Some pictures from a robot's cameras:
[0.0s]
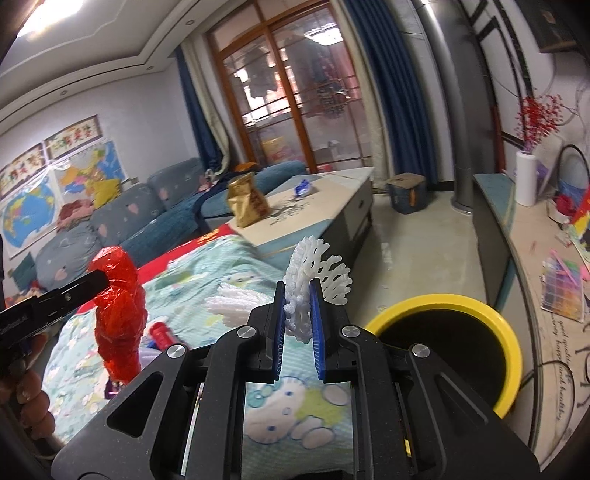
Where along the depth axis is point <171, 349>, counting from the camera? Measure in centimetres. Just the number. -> 6.3
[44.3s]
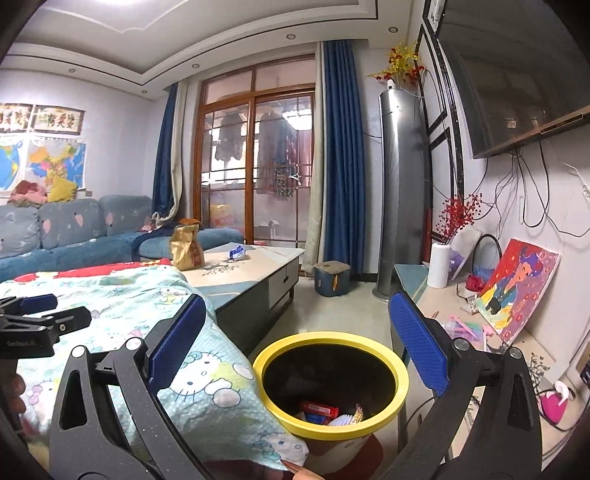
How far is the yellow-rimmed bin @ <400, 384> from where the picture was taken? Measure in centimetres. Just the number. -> 28.1
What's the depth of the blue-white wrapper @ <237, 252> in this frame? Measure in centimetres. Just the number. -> 142.0
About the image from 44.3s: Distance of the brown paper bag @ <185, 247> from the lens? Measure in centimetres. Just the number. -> 114.4
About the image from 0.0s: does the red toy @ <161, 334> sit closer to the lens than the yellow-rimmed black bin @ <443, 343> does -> Yes.
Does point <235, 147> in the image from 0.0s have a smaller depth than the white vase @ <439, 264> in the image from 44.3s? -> No.
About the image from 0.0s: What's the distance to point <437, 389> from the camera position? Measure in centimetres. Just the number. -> 4.6
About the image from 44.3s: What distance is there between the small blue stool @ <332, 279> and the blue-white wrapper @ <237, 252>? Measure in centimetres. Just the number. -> 83.4
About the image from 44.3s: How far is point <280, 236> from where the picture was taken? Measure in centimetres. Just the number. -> 269.3
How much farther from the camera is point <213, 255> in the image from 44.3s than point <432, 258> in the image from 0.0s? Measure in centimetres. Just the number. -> 40.3
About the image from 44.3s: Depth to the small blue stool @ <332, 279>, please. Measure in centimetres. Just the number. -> 183.9
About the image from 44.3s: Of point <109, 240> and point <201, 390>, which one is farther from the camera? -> point <109, 240>
